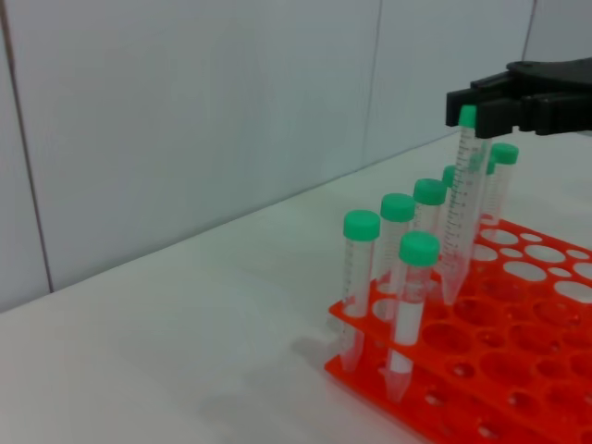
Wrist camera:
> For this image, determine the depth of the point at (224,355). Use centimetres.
Its depth is about 38.3 cm.
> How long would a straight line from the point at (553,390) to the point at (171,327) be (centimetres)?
Roughly 24.9 cm.
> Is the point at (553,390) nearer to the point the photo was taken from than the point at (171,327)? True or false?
True.
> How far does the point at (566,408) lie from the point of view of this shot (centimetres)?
It's roughly 30.9 cm from the lens.
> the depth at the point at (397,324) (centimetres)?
Close to 32.2 cm.
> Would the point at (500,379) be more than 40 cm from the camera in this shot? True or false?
False.
